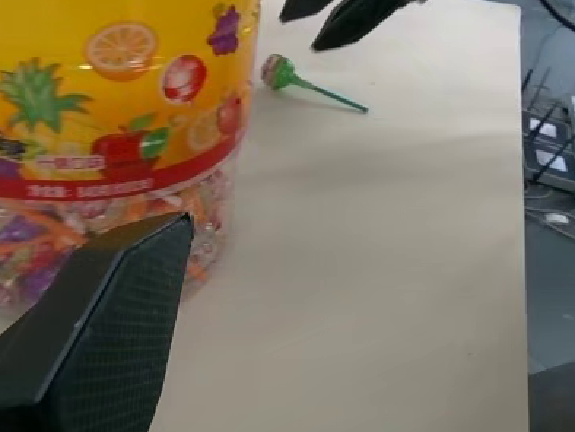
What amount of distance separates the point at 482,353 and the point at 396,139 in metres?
0.188

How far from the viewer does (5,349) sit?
6.6cm

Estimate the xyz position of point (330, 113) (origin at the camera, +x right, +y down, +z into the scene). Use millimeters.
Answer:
(33, -78, 427)

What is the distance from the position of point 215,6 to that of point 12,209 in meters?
0.101

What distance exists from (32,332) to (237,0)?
146 millimetres

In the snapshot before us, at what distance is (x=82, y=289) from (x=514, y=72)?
0.546 meters

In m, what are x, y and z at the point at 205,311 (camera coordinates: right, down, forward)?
(-0.037, 0.043, 0.267)

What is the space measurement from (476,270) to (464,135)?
0.151m

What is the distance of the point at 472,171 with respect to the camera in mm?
391

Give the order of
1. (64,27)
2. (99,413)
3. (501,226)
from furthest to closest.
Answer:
(501,226)
(64,27)
(99,413)

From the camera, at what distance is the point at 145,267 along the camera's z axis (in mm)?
82

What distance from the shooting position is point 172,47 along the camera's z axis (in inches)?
7.01

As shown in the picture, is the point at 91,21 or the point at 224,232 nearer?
the point at 91,21

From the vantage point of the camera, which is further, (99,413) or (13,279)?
(13,279)

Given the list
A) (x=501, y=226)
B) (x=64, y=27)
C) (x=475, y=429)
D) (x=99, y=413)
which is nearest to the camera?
(x=99, y=413)

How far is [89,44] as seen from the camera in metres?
0.168

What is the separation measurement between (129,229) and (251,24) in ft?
0.439

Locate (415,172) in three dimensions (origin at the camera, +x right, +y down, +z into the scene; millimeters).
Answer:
(87, -29, 380)

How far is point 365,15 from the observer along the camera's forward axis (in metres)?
0.374

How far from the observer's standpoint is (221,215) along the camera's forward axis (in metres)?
0.262

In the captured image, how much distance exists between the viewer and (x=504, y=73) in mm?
531

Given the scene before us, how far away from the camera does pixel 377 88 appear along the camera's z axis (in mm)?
468

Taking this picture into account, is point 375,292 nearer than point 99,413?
No
